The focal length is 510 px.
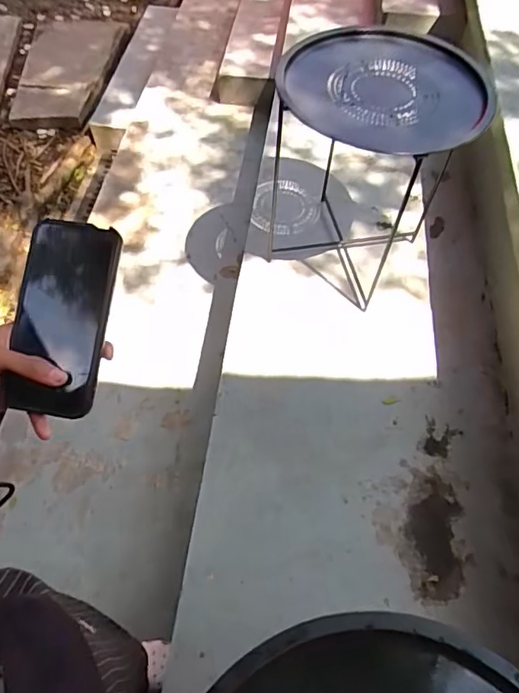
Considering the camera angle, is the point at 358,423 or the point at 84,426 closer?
the point at 358,423

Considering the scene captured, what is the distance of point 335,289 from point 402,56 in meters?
0.612

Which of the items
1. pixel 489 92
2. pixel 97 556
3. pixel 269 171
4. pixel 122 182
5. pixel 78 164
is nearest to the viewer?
pixel 489 92

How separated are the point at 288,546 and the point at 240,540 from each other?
0.332 ft

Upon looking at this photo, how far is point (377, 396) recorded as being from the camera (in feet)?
4.136

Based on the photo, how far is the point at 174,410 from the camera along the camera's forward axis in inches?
60.94

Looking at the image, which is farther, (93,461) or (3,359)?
(93,461)

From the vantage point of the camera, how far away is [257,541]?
1074mm

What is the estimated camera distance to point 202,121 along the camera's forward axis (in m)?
2.511

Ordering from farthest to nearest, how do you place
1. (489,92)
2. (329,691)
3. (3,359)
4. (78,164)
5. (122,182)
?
(78,164)
(122,182)
(489,92)
(329,691)
(3,359)

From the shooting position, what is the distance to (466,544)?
3.572 feet

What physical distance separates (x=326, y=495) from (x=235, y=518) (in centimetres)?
20.6

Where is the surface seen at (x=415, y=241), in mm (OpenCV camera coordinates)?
(486, -325, 1585)

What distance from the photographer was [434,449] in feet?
3.929

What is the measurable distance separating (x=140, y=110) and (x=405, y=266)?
5.873ft

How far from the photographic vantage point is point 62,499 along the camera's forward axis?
1391mm

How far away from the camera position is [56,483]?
1.404 m

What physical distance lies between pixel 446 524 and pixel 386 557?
15.7cm

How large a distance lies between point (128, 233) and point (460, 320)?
50.11 inches

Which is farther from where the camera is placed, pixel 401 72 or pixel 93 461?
pixel 93 461

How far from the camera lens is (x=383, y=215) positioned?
5.580 feet

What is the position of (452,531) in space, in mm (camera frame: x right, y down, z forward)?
(415, 397, 1099)

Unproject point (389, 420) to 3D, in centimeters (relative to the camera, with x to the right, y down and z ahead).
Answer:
(31.3, 17.9, 123.0)
